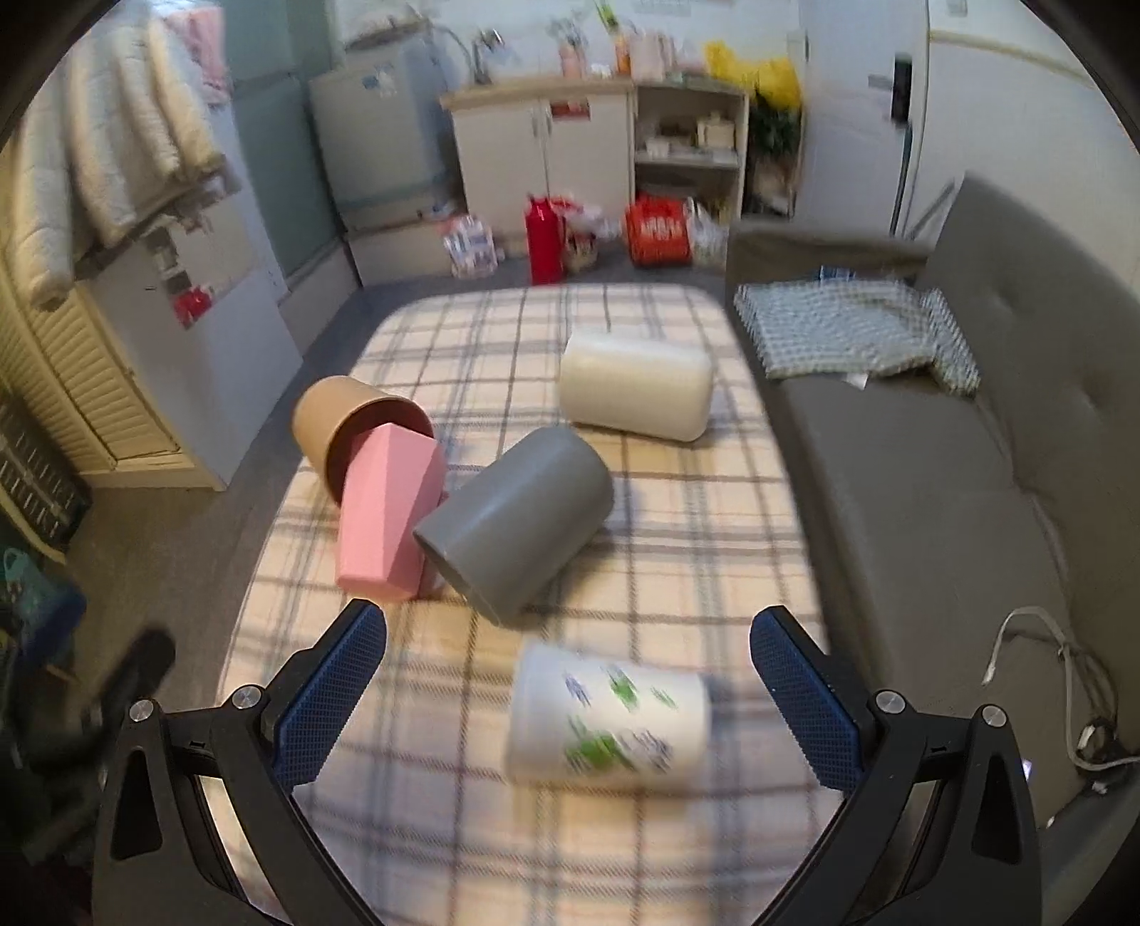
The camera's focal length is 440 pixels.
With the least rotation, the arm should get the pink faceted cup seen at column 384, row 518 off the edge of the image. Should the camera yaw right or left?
right
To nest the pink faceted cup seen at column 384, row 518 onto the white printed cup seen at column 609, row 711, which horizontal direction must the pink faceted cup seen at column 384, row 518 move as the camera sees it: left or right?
right
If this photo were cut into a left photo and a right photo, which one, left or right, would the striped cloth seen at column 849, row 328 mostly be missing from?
left
